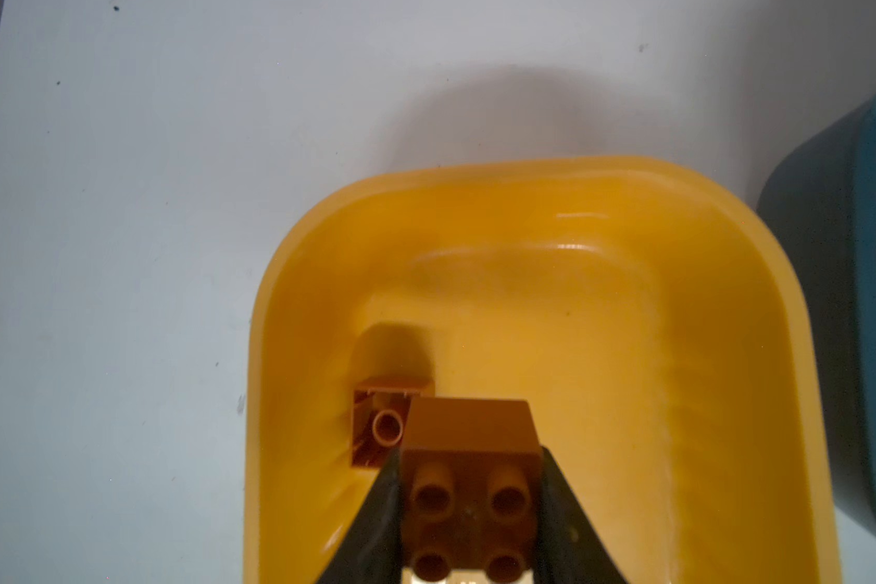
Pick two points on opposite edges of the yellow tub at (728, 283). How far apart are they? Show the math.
True size ≈ 16.1 cm
Opposite edges: (249, 370), (815, 370)
Apparent size = 815 - 249 = 566 px
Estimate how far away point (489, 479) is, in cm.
7.9
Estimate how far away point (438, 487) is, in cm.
7.6
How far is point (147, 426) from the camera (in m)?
0.19
